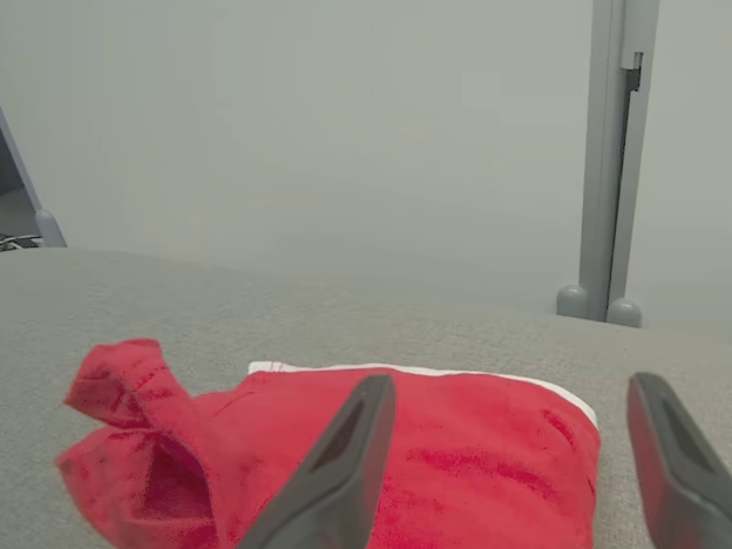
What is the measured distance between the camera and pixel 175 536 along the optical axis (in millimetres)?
155

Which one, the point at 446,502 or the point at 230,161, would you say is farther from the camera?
the point at 230,161

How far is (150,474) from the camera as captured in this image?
6.42 inches

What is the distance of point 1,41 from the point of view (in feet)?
3.347

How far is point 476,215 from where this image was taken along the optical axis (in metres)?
0.709

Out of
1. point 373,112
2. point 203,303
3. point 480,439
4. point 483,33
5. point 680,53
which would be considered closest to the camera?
point 480,439

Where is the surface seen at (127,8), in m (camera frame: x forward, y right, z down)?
(0.862, -0.299, -0.339)

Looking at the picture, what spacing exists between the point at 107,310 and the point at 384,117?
1.305 feet

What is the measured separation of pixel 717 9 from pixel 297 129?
50.6 centimetres

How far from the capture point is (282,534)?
7.2cm

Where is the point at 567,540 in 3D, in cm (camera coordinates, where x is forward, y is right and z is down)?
(17.9, 6.6, 9.0)

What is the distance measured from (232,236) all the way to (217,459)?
2.654ft

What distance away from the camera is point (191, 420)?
0.537 feet

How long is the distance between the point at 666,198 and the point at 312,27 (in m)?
0.447

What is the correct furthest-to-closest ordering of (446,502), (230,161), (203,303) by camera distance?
(230,161) > (203,303) > (446,502)

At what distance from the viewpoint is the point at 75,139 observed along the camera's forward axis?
1.035m

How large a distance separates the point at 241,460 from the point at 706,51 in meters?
0.538

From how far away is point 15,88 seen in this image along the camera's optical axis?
105.5 cm

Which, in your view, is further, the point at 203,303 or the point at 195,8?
the point at 195,8

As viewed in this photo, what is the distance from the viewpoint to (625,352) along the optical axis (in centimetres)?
32.5

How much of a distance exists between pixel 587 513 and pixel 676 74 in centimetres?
47.7

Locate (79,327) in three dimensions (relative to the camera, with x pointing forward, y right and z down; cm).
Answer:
(42.8, -18.5, 3.7)

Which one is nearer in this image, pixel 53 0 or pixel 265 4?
pixel 265 4
